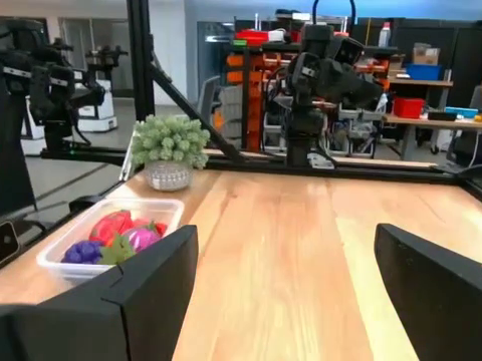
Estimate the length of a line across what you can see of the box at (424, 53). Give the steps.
True size ≈ 33.3 cm
Opposite edges: (413, 53), (438, 55)
Size in the image = √((438 − 413)² + (55 − 53)²) = 25 px
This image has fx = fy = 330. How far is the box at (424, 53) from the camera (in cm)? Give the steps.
Distance = focal length × true size / size in the image = 330 × 33.3 / 25 = 439.6 cm
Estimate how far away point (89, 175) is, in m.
3.253
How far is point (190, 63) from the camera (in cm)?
500.6
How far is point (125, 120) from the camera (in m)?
4.969
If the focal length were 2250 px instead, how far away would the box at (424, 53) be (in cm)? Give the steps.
Distance = focal length × true size / size in the image = 2250 × 33.3 / 25 = 2997.0 cm
